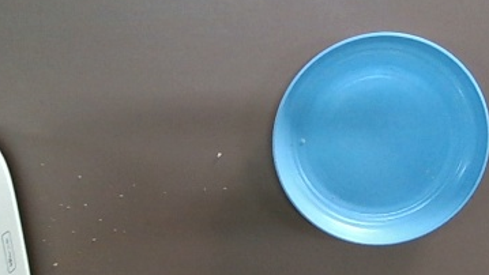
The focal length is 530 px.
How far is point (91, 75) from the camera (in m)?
0.48
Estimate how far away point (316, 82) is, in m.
0.48
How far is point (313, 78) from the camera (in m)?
0.48
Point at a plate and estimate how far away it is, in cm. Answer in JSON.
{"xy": [383, 124], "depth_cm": 49.5}
